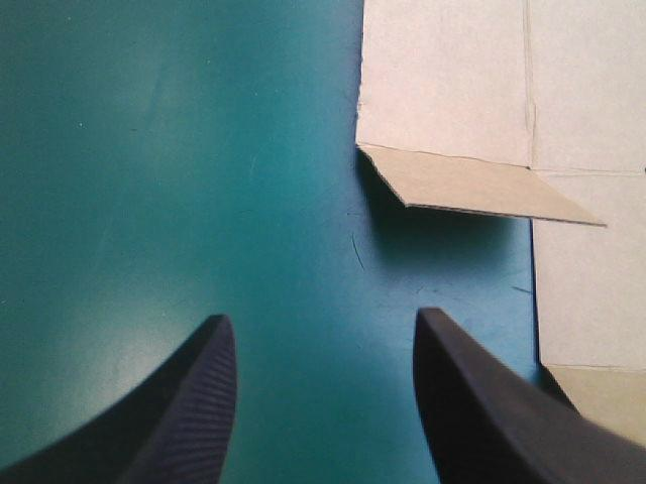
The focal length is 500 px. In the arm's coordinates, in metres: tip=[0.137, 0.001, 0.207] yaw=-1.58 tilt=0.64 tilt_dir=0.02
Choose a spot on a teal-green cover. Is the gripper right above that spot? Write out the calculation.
Teal-green cover: pixel (182, 152)
Spot straight below the gripper: (330, 352)
Offset right in the picture ≈ -0.085 m
Offset up in the picture ≈ 0.117 m
Picture right, in the arm's axes = (cos(yaw), sin(yaw)) = (cos(-1.58), sin(-1.58)) = (-0.009, -1.000)
Picture up, in the arm's axes = (-sin(yaw), cos(yaw)) = (1.000, -0.009)
Move = offset right · picture right + offset up · picture up = -0.085 · (-0.009, -1.000) + 0.117 · (1.000, -0.009) = (0.118, 0.084) m
Goal = tip + move = (0.137, 0.001) + (0.118, 0.084) = (0.255, 0.085) m
Length of the move = √(0.118² + 0.084²) = 0.145 m
Lined up (within 0.02 m)? 0.145 ≥ 0.02, so no
